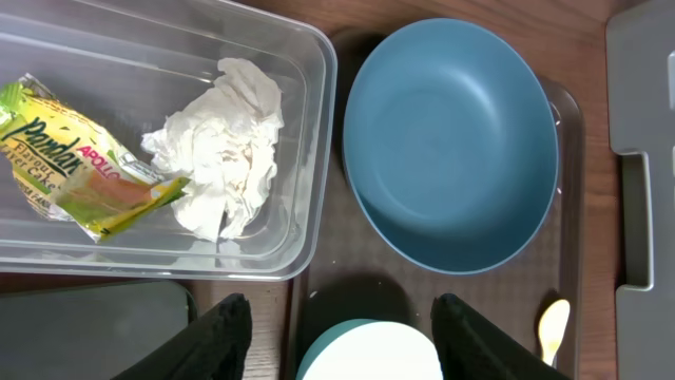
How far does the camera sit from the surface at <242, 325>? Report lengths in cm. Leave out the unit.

9.3

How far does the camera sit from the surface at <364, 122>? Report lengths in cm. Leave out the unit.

28.6

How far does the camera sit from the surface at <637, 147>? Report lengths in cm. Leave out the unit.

37.2

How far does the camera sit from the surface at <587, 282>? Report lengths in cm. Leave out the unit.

37.7

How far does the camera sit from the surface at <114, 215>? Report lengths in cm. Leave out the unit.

18.0

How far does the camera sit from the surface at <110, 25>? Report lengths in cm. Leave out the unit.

22.1

